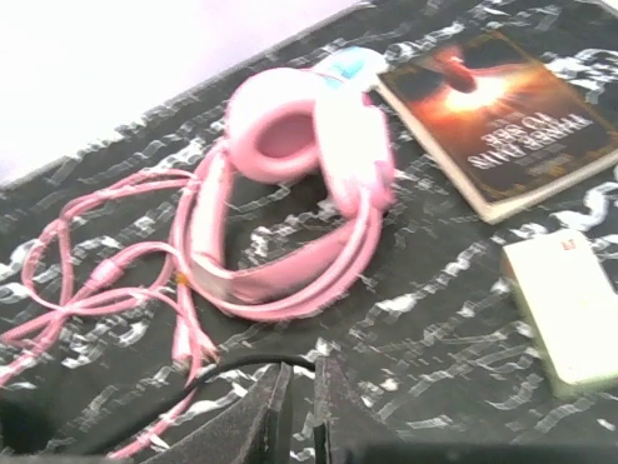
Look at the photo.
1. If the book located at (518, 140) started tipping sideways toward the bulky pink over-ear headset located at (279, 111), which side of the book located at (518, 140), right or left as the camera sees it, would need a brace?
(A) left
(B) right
A
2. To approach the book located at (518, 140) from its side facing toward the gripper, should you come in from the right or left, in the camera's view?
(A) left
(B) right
A
